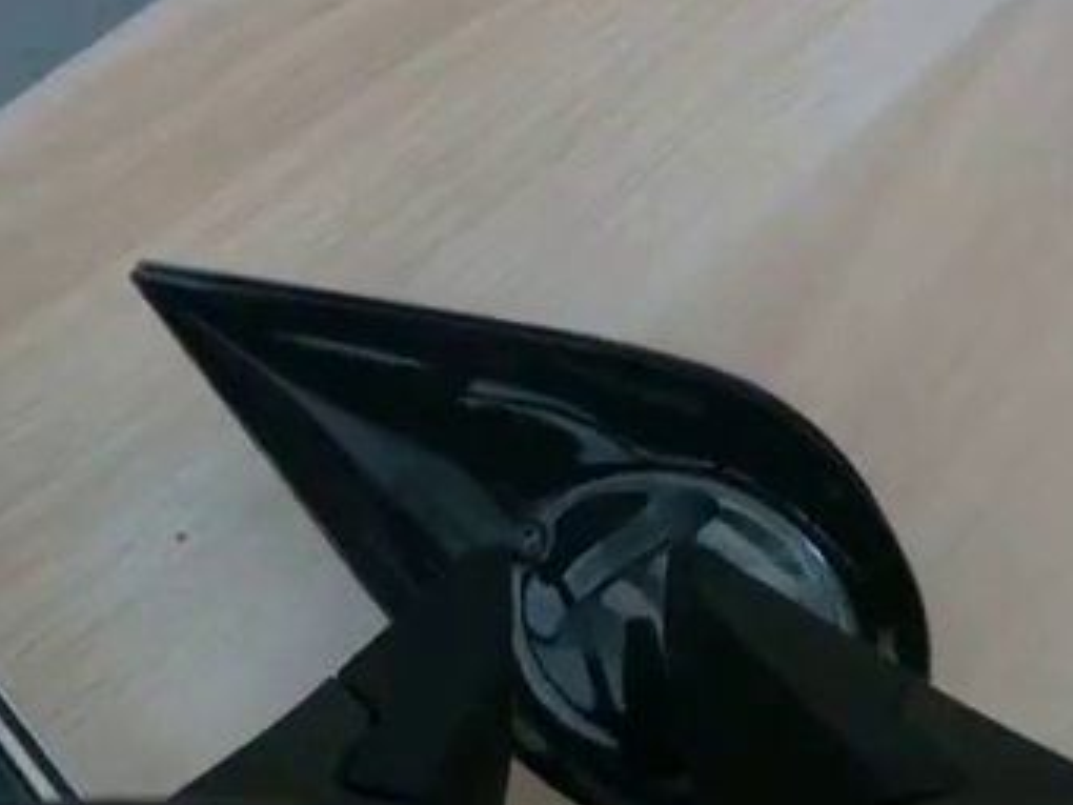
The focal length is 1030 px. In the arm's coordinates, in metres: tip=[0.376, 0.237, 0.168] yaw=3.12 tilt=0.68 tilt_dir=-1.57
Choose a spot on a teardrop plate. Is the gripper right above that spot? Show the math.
Teardrop plate: at (560, 528)
Spot straight below the gripper: (597, 603)
Gap right in the image ≈ -0.004 m
Gap up in the image ≈ 0.008 m
Image right, in the arm's axes = (cos(yaw), sin(yaw)) = (cos(3.12), sin(3.12)) = (-1.000, 0.022)
Image up, in the arm's axes = (-sin(yaw), cos(yaw)) = (-0.022, -1.000)
Move = gap right × image right + gap up × image up = -0.004 × (-1.000, 0.022) + 0.008 × (-0.022, -1.000) = (0.004, -0.008) m
New position = tip + move = (0.376, 0.237) + (0.004, -0.008) = (0.380, 0.229) m
Distance to move = √(0.004² + (-0.008)²) = 0.009 m
Lined up (within 0.02 m)? 0.009 < 0.02, so yes
